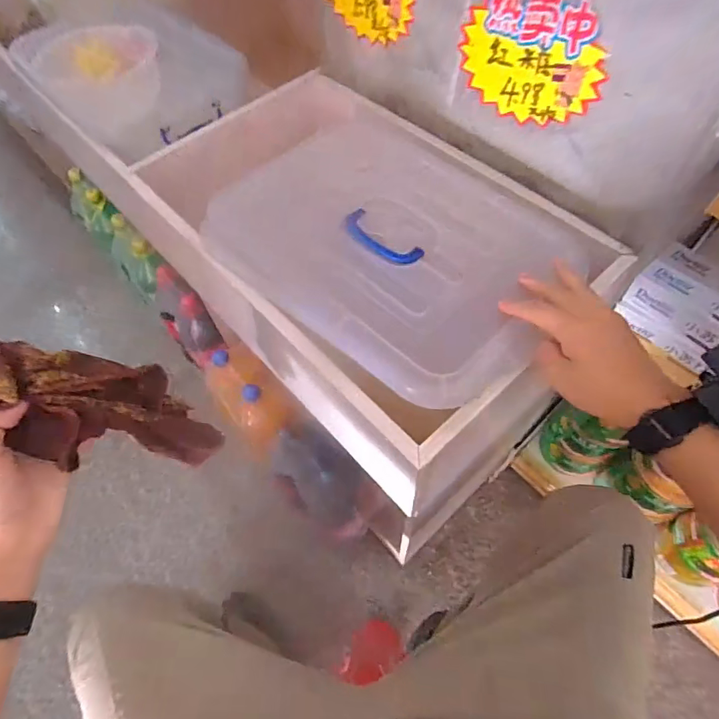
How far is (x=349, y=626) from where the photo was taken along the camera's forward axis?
1033mm

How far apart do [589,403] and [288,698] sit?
1.504 feet

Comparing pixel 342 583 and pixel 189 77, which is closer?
pixel 189 77

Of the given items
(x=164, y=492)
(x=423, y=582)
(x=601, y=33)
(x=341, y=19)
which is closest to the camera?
(x=601, y=33)

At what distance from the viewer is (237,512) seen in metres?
1.127

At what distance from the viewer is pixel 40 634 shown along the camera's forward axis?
0.966 metres

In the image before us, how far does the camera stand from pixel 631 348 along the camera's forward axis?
0.354 m

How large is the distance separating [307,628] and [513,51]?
3.692ft

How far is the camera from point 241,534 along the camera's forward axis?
1.109 meters

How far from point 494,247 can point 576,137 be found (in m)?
0.150

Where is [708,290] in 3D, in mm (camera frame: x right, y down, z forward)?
(424, -84, 557)

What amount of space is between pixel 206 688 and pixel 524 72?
73.7 centimetres

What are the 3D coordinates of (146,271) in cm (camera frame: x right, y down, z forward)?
(-48.1, -19.9, 103.6)

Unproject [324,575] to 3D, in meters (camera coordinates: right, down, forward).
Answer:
(-0.082, 0.504, 1.069)

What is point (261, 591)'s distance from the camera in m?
1.069

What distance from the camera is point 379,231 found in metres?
0.479

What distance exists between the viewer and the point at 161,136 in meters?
0.643

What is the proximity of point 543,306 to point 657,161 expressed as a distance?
18.1 cm

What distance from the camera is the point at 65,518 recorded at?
1.069 meters

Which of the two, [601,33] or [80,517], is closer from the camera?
[601,33]

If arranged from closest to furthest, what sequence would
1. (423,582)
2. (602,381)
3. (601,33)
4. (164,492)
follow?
(602,381)
(601,33)
(423,582)
(164,492)

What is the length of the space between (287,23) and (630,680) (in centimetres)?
140.7
